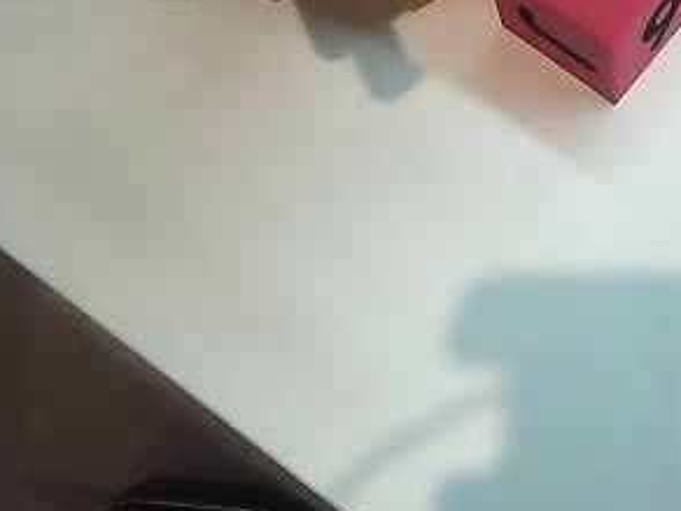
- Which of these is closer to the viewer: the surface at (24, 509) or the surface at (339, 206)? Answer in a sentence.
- It's the surface at (339, 206).
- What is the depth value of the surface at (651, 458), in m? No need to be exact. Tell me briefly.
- 0.32 metres or so.
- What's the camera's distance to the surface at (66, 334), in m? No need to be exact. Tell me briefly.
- 1.24 metres.
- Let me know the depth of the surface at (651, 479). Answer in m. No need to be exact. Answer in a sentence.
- It's about 0.32 metres away.
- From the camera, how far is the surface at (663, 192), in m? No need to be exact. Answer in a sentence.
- It's about 0.34 metres away.
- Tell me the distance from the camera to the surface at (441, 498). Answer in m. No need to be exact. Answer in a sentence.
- It's about 0.34 metres away.
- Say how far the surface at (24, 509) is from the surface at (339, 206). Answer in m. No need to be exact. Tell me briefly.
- Straight line: 0.96 metres.
